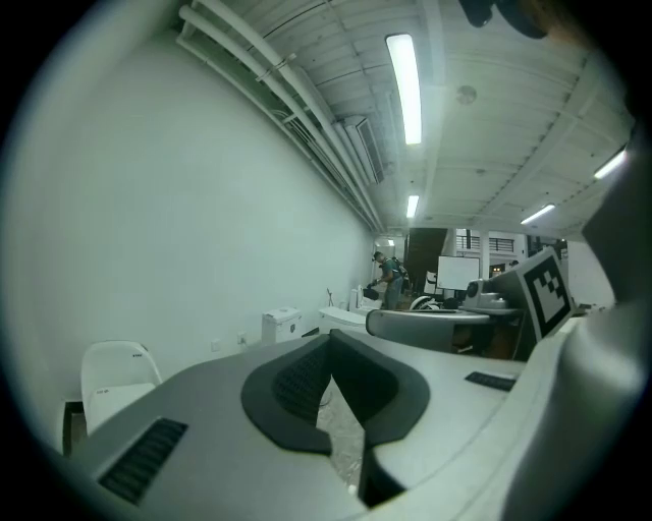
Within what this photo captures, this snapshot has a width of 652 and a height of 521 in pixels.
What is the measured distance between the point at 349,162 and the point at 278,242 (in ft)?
4.472

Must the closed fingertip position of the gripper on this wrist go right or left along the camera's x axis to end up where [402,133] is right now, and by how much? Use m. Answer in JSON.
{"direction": "right", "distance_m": 0.879}

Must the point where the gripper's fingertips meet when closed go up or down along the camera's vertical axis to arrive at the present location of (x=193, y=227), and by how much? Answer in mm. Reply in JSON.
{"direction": "up", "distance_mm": 259}

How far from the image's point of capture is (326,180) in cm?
223.1

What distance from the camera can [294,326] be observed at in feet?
3.765

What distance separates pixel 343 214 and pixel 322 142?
145.7 centimetres

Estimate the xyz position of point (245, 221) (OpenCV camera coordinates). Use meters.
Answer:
(-0.673, -0.308, 1.150)

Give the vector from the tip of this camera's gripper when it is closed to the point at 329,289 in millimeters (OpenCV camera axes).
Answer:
(22, 439, 2331)

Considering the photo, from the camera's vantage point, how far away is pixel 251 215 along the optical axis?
1196 millimetres

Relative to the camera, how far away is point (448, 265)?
3087mm

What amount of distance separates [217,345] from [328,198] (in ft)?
7.482

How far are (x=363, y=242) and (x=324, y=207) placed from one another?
6.477ft

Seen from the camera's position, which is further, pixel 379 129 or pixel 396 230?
pixel 396 230

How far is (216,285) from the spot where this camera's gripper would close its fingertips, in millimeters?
1183

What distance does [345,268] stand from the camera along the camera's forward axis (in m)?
2.964

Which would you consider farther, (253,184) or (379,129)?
(379,129)

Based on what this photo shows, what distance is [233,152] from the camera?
967mm

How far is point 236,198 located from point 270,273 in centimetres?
72.2

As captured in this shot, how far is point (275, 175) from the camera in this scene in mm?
1378

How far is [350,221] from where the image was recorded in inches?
122.80

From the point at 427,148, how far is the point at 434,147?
0.832ft

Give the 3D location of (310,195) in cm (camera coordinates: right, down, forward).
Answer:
(-22.7, -82.1, 190.6)

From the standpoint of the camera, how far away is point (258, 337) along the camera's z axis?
127.3cm

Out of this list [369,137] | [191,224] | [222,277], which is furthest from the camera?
[369,137]

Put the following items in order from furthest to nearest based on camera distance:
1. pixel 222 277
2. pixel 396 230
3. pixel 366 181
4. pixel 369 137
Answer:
pixel 396 230
pixel 366 181
pixel 369 137
pixel 222 277

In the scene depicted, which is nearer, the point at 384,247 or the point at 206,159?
the point at 206,159

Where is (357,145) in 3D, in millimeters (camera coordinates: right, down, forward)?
(349, -1362, 1575)
